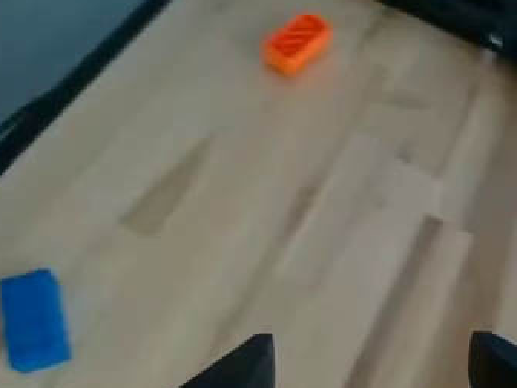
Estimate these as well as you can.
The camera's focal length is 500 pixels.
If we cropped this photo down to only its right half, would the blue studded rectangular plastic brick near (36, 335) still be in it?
No
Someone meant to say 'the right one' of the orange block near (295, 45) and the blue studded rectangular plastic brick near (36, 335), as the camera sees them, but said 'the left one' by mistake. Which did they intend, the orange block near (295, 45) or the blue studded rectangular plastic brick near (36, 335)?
The orange block
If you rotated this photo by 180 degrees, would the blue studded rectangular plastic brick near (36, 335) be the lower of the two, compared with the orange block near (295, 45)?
No
